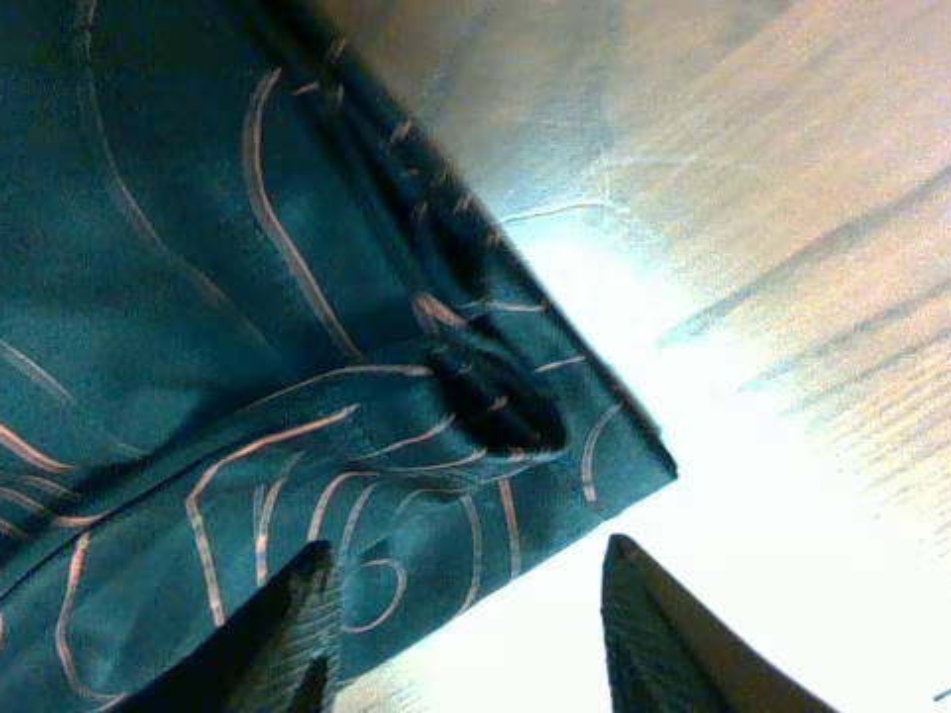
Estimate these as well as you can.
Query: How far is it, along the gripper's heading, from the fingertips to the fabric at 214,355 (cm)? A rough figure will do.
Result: Approx. 4 centimetres.
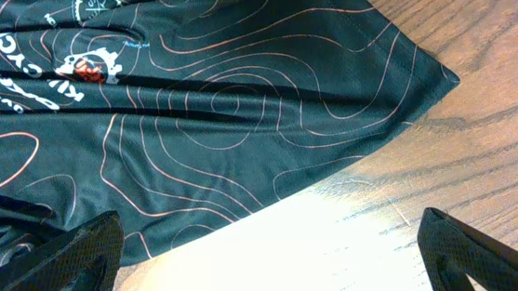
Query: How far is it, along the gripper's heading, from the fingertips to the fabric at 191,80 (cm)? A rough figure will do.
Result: Approx. 15 centimetres.
